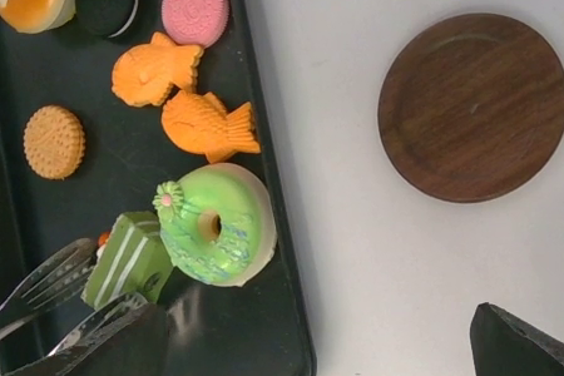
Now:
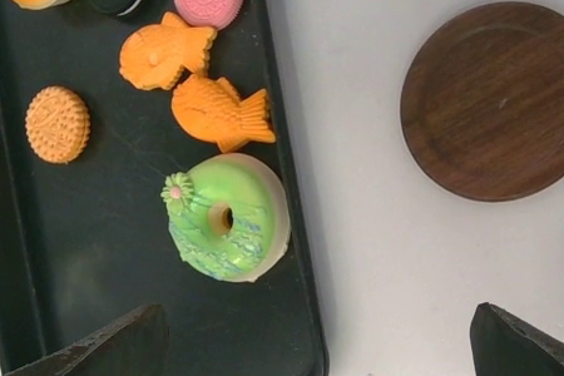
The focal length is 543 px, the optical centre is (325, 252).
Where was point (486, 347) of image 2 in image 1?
on the gripper
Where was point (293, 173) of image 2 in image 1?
[278, 181]
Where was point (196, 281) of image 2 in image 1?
[189, 288]
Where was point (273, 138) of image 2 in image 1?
[258, 149]
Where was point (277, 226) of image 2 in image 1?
[263, 232]
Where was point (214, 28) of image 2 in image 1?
[201, 46]
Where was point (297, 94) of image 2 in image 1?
[281, 106]
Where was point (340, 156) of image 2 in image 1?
[323, 163]
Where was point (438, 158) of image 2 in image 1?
[414, 163]
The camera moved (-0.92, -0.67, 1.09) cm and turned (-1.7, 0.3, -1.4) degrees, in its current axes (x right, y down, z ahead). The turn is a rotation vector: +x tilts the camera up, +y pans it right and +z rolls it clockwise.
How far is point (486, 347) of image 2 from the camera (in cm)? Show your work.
Match in image 1: it moves with the camera, so can't triangulate
Estimated depth ~ 13.5 cm
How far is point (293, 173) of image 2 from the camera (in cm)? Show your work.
Match in image 1: (278, 181)
Lens distortion: small
Without the rotation = (278, 181) rotated by (1.7, -0.3, 1.4) degrees = (277, 163)
Parallax in x = 277 - 293 = -16 px
Pixels from centre = 277 - 325 = -48 px
Depth = (focal length * move right - pixels from centre * move ahead) / parallax = (543 * (-0.92) - (-48) * 1.09) / (-16) = (-499.56 - (-52.32)) / (-16) = -447.24 / (-16) = 28.0 cm
